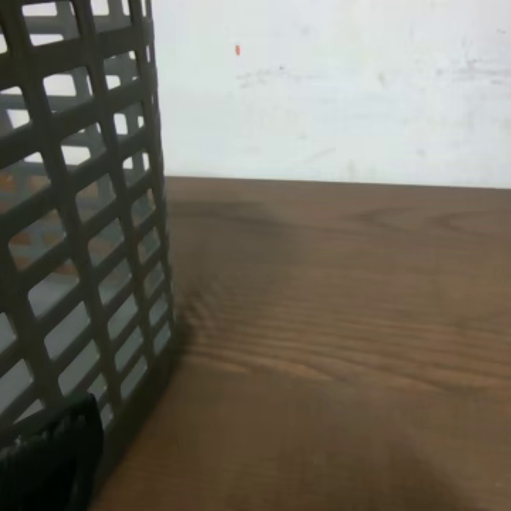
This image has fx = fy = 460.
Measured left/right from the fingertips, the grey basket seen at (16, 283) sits 10.6 cm to the left.
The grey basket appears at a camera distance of 16.2 cm.
